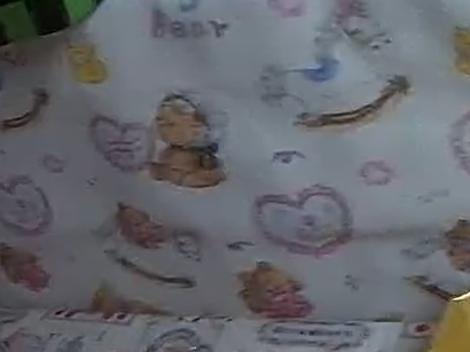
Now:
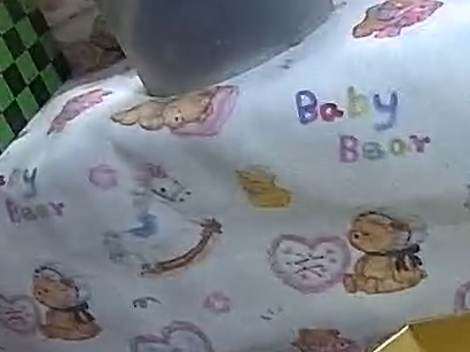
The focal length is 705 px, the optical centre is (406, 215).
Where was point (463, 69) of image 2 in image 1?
out of view
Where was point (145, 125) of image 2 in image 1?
out of view
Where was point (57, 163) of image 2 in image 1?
out of view
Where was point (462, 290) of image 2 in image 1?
out of view
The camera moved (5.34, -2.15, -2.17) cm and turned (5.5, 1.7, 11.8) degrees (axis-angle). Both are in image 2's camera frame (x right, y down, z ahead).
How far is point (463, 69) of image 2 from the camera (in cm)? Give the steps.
Match in image 1: out of view, so can't triangulate
Depth ≈ 20.0 cm
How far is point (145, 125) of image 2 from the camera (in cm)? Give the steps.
Match in image 1: out of view, so can't triangulate
Depth ≈ 21.9 cm
